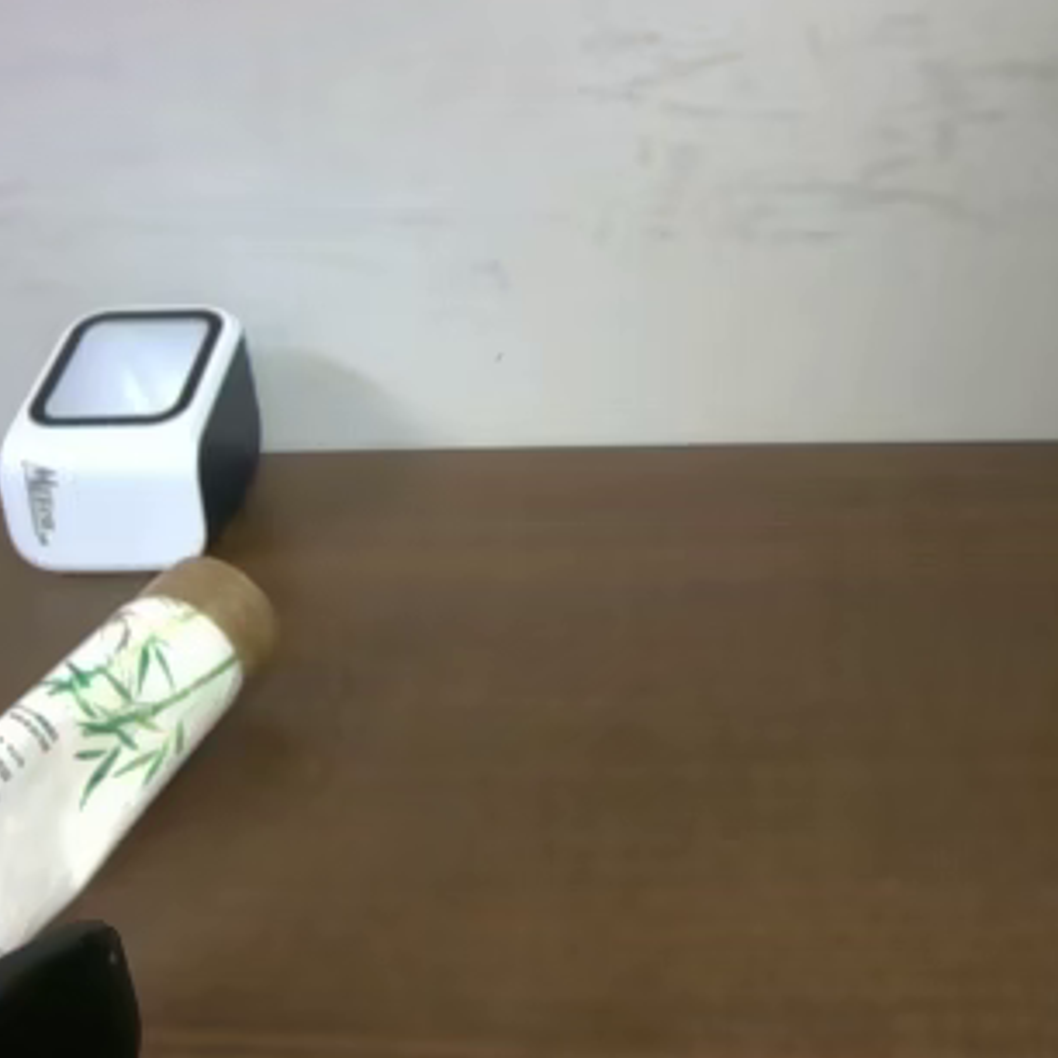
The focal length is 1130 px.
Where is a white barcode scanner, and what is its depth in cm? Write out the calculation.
Position in the image: (129, 444)
Edges: (5, 439), (257, 439)
Apparent size = 257 - 5 = 252 px
Real size ~ 11.5 cm
Distance = focal length * real size / apparent size = 1130 * 11.5 / 252 = 51.6 cm
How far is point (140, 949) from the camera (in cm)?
31.7
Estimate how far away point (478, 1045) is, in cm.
28.8
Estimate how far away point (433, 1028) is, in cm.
29.3
